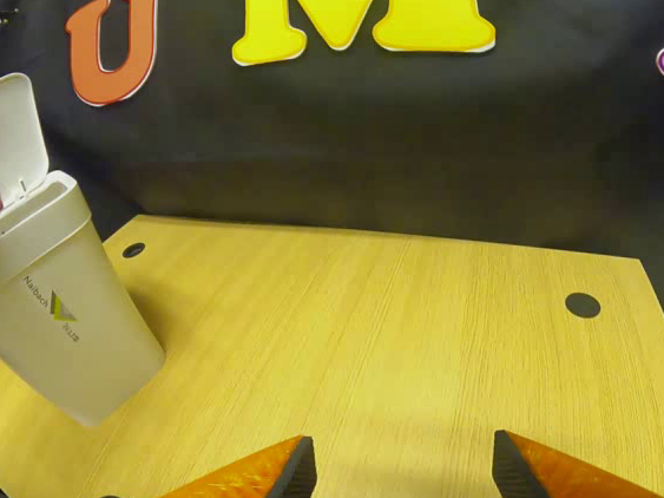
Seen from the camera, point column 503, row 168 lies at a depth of 0.492 m.
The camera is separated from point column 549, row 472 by 0.089 m.
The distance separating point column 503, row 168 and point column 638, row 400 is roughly 0.410 m.
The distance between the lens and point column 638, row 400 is 0.307 m.
